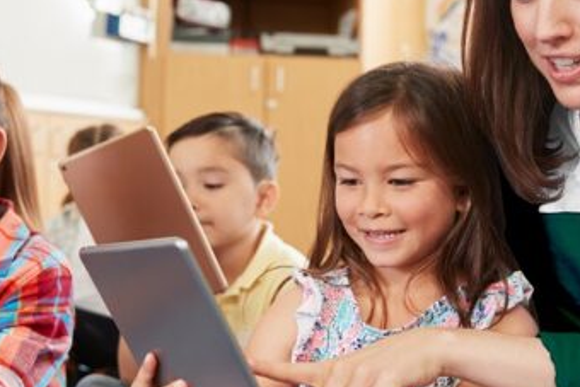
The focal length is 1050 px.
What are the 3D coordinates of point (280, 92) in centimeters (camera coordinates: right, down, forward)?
(-3, -32, 342)

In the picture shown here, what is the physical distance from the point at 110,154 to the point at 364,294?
33 cm

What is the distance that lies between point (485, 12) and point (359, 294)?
295 millimetres

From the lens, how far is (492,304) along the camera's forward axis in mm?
985

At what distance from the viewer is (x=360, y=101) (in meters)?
1.03

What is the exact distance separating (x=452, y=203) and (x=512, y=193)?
2.7 inches

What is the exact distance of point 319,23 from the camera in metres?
3.78

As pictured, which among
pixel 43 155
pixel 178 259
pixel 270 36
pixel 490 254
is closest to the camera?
pixel 178 259

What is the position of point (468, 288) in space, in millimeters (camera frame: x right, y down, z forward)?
(170, 91, 1008)

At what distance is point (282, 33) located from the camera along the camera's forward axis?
3.59 metres

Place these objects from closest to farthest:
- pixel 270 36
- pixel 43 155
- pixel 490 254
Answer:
pixel 490 254
pixel 43 155
pixel 270 36

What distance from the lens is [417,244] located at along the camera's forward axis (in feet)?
3.32

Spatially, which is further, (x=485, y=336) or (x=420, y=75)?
(x=420, y=75)

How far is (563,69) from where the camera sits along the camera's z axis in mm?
894

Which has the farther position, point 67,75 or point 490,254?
point 67,75

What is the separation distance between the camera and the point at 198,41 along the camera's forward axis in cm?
337

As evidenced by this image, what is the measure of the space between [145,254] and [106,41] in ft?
8.18

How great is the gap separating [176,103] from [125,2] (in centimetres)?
34

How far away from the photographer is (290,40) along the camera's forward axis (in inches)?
136

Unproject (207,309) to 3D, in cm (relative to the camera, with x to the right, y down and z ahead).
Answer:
(-6, 8, 70)

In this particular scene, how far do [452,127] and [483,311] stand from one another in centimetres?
18

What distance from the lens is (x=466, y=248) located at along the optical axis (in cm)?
102

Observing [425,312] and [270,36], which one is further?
[270,36]
